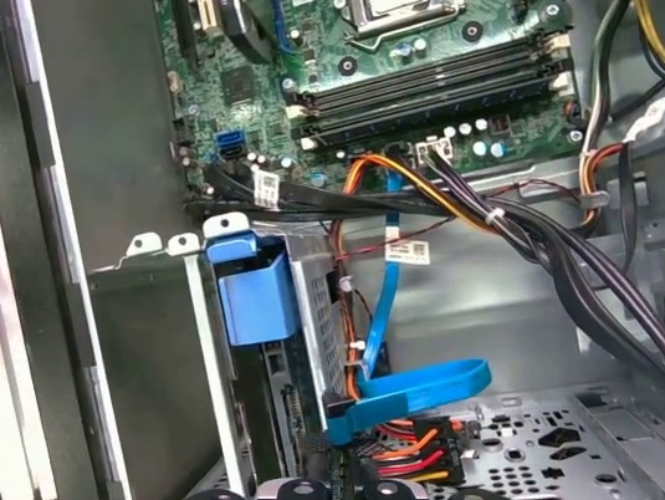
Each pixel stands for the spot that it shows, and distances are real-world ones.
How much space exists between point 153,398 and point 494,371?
0.683 feet

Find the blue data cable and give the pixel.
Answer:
(409, 384)

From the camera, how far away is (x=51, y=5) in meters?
0.20

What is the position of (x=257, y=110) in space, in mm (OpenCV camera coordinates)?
(-49, -91, 321)

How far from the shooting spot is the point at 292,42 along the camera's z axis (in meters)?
0.32

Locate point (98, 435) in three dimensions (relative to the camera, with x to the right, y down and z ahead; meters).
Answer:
(-0.088, 0.070, 0.177)

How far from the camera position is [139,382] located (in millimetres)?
231

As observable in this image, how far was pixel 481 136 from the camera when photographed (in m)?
0.30

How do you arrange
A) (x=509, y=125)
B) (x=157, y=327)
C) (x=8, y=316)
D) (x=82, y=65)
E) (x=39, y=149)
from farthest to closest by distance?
(x=8, y=316) → (x=509, y=125) → (x=157, y=327) → (x=82, y=65) → (x=39, y=149)

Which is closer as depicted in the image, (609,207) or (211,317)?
(211,317)

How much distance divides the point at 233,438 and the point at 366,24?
0.25 meters

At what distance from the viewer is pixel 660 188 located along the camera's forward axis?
8.43 inches

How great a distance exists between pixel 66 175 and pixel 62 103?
0.106 feet

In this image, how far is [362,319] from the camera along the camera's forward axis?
0.28 metres

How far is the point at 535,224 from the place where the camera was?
0.24m

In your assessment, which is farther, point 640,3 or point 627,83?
point 627,83

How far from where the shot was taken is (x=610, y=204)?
10.38 inches

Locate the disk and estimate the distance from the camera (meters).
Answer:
[276, 378], 0.182 meters
